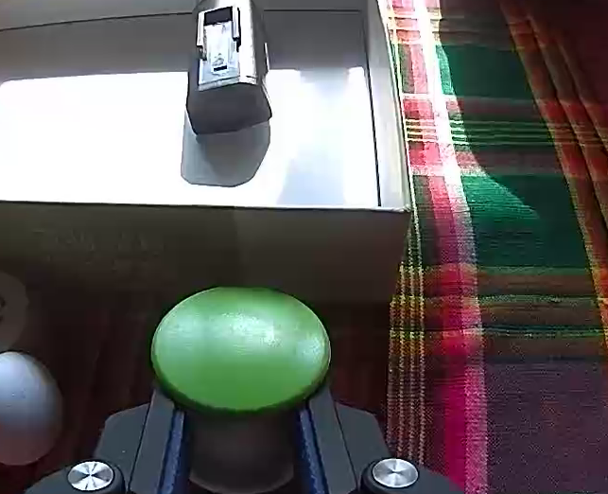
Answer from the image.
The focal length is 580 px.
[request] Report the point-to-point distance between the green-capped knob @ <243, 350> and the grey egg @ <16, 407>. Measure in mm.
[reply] It comes to 52 mm.
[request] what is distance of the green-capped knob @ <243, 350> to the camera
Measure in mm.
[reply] Its depth is about 107 mm.
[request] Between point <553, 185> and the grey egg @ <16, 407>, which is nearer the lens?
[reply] The closer one is the grey egg @ <16, 407>.
